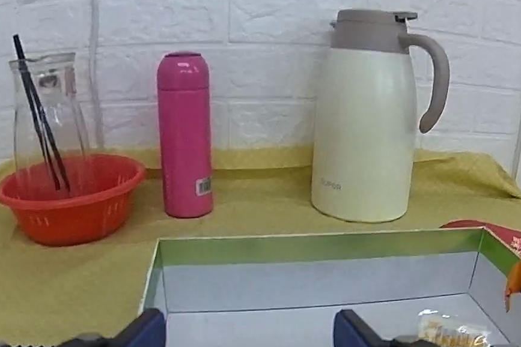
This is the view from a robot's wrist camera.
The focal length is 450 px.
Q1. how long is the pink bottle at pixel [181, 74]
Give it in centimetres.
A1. 20.1 cm.

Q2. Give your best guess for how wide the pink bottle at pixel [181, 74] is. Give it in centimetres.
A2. 6.1 cm.

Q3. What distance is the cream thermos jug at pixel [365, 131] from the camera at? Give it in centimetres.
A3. 51.4 cm.

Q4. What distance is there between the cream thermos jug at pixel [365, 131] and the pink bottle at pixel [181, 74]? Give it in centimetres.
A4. 22.4 cm.

